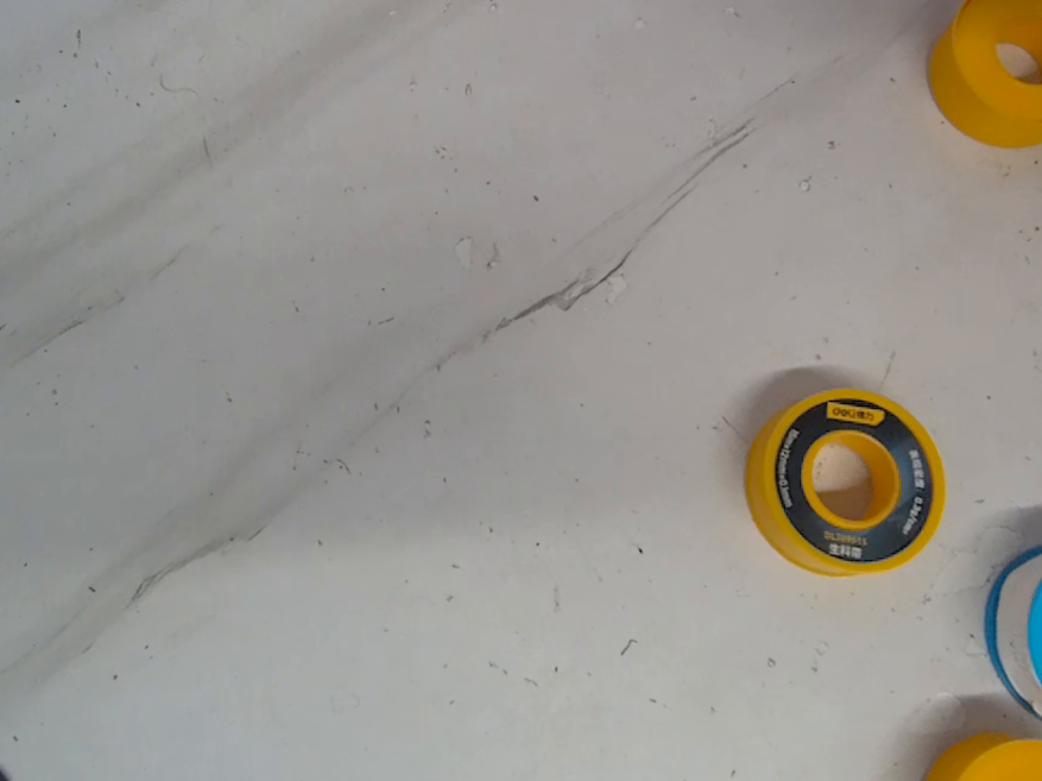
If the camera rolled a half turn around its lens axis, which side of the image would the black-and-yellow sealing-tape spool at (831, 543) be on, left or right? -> left
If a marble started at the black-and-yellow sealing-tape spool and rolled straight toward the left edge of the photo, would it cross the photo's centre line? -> yes
